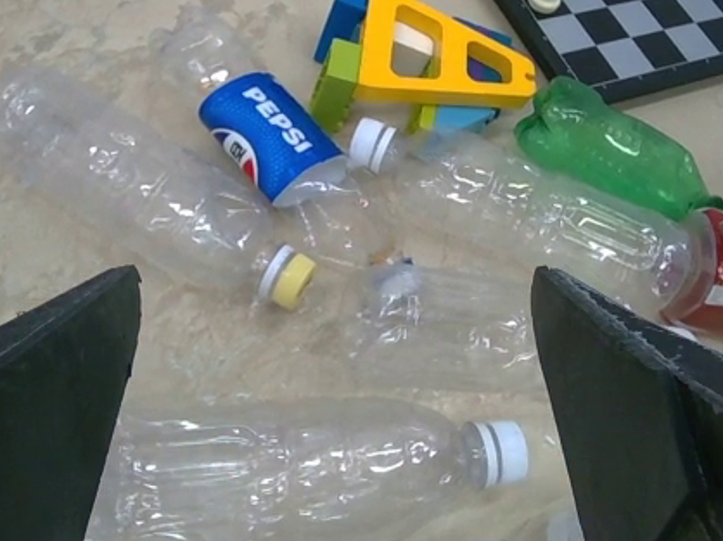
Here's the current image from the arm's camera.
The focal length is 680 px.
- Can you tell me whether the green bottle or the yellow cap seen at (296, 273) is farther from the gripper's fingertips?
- The green bottle.
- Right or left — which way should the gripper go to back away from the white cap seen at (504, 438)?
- Left.
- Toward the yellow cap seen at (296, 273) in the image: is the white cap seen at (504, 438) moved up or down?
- Up.
